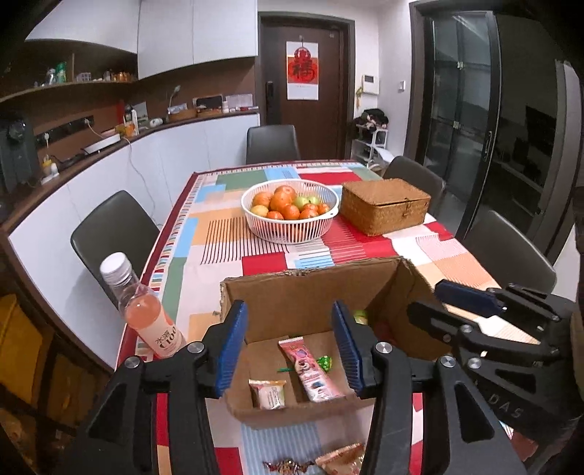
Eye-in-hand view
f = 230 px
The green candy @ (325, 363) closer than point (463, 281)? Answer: yes
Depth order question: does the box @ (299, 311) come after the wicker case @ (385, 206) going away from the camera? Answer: no
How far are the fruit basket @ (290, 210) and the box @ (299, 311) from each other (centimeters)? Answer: 28.5 cm
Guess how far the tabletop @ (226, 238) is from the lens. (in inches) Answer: 22.4 in
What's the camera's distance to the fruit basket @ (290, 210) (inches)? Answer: 20.5 in
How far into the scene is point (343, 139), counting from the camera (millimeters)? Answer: 2202 mm
